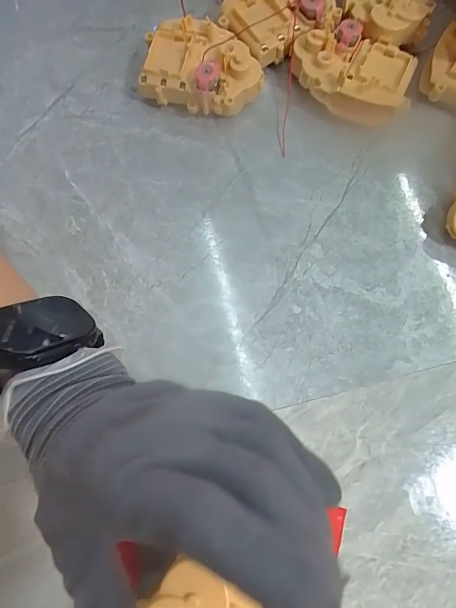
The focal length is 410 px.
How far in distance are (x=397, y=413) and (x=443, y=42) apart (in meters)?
0.302

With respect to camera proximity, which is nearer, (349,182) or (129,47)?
(349,182)

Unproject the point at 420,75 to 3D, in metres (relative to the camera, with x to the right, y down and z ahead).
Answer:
(0.165, -0.195, 0.347)

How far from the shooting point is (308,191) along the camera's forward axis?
1.069 ft

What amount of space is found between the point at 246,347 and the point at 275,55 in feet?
0.847

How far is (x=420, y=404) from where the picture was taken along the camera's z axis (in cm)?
27.5

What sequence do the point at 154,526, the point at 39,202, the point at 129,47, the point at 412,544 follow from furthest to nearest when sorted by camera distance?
the point at 129,47 → the point at 39,202 → the point at 412,544 → the point at 154,526

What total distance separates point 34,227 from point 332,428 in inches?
10.56

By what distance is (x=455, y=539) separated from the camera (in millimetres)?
249

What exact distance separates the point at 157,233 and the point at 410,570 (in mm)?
282

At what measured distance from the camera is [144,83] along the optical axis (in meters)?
0.328

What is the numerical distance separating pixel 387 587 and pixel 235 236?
0.816ft

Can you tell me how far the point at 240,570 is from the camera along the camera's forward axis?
0.109 meters

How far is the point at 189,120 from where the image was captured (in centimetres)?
34.1

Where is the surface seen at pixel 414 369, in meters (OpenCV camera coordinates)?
(0.129, 0.045, 0.282)

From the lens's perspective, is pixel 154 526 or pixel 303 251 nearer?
pixel 154 526

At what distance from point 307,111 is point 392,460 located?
0.926 feet

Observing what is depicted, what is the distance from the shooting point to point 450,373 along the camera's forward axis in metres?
0.281

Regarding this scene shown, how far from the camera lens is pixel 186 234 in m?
0.317

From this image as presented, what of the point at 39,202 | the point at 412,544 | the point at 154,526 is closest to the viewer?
the point at 154,526

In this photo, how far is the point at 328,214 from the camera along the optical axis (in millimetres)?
320

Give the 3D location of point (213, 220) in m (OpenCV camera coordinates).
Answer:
(-0.011, -0.066, 0.320)

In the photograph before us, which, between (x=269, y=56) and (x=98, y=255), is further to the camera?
(x=269, y=56)
